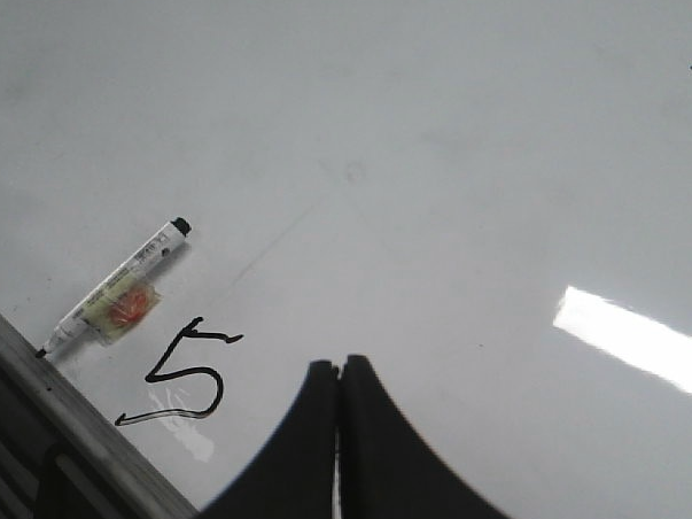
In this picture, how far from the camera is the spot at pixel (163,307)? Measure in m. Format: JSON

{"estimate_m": 0.40}

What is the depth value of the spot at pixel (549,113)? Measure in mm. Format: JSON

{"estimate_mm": 391}

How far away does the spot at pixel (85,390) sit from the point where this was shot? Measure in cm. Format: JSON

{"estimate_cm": 38}

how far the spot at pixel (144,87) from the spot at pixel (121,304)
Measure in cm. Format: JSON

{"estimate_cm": 24}

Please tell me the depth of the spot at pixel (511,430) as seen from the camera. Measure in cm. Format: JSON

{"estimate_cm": 30}

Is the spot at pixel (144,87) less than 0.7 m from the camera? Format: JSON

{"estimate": true}

